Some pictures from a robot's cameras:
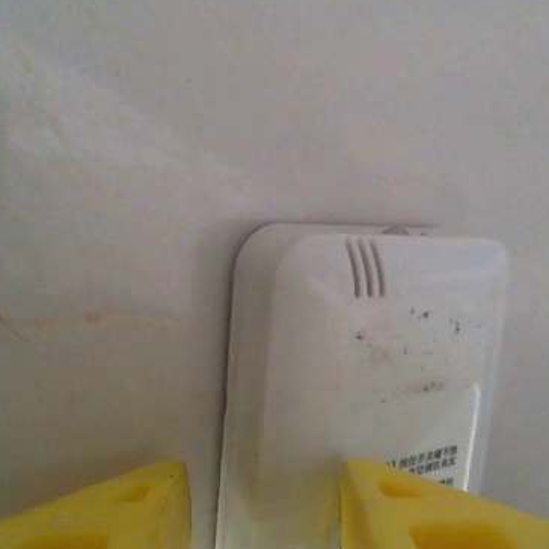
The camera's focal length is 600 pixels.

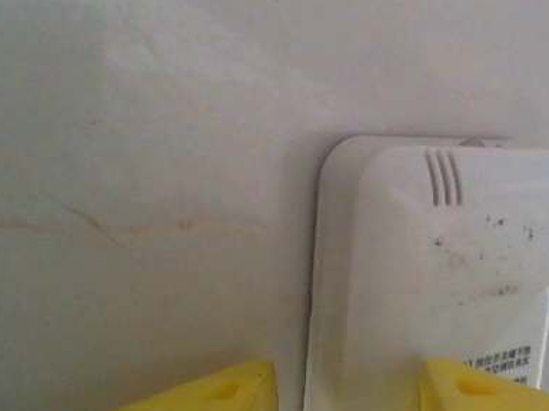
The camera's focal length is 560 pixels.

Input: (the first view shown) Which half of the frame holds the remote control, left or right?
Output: right
